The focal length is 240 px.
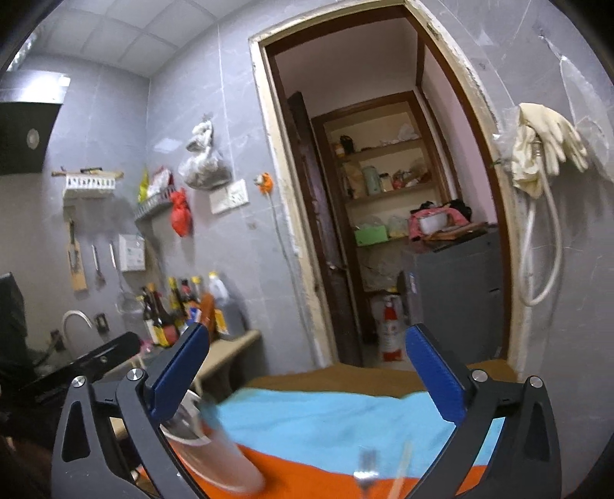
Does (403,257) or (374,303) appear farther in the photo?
(374,303)

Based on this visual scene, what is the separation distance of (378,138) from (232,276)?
1756mm

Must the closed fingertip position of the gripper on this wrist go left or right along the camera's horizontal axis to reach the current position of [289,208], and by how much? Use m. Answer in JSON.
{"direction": "left", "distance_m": 0.050}

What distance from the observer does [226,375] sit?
0.797 meters

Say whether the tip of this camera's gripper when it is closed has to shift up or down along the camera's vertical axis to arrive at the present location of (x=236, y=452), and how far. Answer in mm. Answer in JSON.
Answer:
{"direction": "down", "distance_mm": 190}

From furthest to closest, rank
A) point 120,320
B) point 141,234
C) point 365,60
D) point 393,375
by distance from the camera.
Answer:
point 365,60 → point 141,234 → point 120,320 → point 393,375

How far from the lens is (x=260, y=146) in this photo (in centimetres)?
75.8

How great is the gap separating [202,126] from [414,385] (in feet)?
3.402

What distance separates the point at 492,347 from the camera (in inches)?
34.51

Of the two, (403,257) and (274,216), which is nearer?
(274,216)

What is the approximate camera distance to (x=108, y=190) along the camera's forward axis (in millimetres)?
722

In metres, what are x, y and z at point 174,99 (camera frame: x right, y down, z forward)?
(-0.685, -0.821, 0.896)

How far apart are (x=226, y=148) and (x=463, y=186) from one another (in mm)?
1516

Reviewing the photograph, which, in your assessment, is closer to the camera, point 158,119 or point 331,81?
point 158,119

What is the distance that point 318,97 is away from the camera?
6.002ft

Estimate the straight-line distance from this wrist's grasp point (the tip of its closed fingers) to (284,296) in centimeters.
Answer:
68.3

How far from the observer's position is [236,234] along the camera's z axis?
0.837m

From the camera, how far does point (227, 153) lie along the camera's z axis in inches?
31.81

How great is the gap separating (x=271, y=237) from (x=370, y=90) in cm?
179.8

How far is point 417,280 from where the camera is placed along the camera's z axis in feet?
3.216

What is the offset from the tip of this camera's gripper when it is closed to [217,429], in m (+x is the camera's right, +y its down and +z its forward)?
(-0.090, 0.140, 0.051)

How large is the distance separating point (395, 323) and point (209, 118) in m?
1.665

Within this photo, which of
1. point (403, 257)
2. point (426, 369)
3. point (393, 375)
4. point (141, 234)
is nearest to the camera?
point (426, 369)

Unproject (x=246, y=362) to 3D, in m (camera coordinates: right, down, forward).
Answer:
(-0.247, 0.452, 0.909)

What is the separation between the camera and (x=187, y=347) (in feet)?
0.282

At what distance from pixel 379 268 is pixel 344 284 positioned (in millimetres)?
652

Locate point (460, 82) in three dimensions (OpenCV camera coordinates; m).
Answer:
(0.538, -0.601, 0.509)
